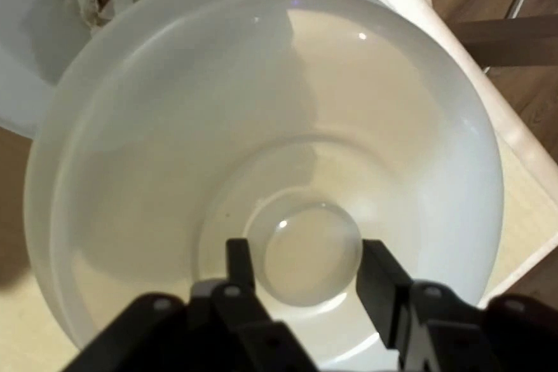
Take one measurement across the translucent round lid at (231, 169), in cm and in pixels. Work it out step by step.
Actual size ≈ 18.3 cm
Edges: (34, 151), (502, 194)
Size in the image = sqrt((502 - 34)^2 + (194 - 151)^2) = 470 px
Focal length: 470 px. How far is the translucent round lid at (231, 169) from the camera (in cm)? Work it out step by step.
Depth = focal length * actual size / size in the image = 470 * 18.3 / 470 = 18.3 cm
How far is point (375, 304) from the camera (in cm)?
14.9
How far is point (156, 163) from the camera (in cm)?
17.1
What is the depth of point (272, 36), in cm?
16.2
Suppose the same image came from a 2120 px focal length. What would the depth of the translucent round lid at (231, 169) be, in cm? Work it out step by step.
Depth = focal length * actual size / size in the image = 2120 * 18.3 / 470 = 82.5 cm
